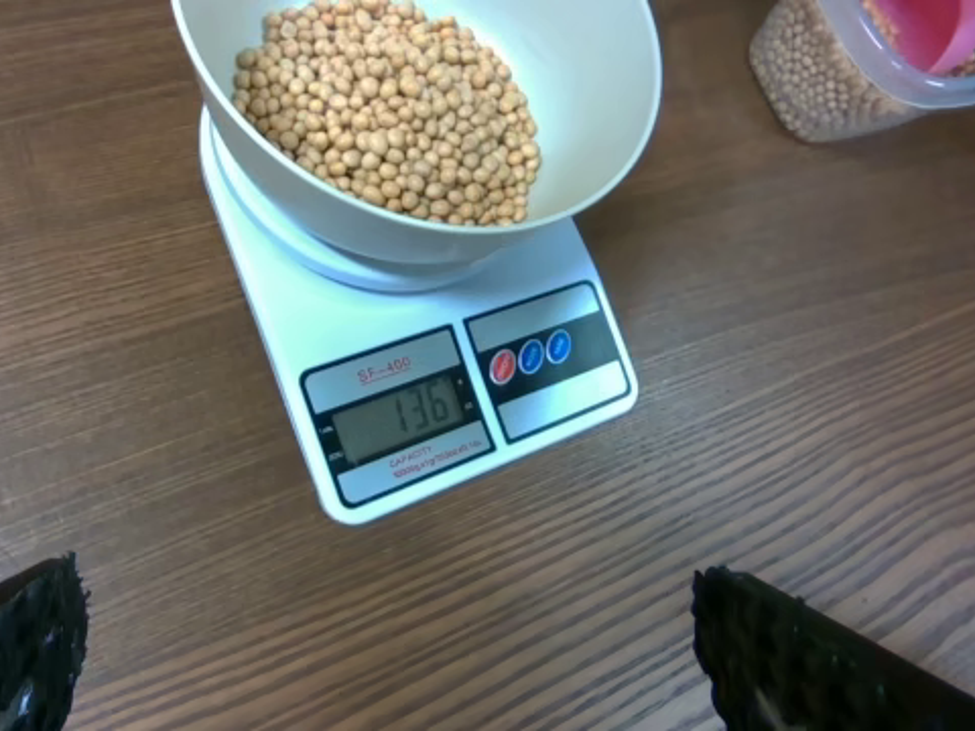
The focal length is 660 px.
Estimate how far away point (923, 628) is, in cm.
32.0
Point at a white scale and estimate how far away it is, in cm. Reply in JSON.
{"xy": [447, 366], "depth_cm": 27.0}
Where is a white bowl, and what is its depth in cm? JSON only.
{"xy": [577, 47], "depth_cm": 26.3}
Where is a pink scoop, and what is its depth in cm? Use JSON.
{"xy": [929, 39], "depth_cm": 34.5}
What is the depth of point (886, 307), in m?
0.372
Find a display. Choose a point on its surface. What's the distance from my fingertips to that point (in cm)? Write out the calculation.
Where the fingertips would meet: pixel (398, 601), depth ≈ 9.5 cm
Display: pixel (415, 413), depth ≈ 26.3 cm
Ahead = object depth − fingertip depth = 26.3 − 9.5 = 16.8 cm
Right of the fingertips ≈ 0.5 cm
Down from the fingertips ≈ -1.6 cm
Total distance = √(ahead² + right² + down²) = √(16.8² + 0.5² + (-1.6)²) = 16.9 cm
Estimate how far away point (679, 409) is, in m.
0.318
